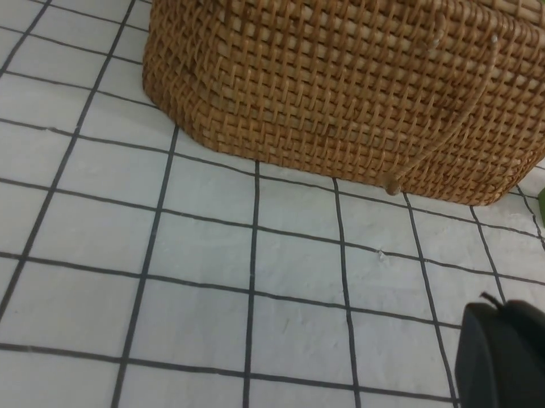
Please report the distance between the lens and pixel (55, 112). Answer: I'd say 28.3 centimetres.
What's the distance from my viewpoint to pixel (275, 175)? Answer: Approximately 29.6 centimetres.
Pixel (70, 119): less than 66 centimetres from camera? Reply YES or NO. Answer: YES.
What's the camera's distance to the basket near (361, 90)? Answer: I'd say 24.9 centimetres.
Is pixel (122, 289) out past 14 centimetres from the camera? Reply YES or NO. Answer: YES.
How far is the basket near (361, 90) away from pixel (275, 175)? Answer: They're about 7.4 centimetres apart.
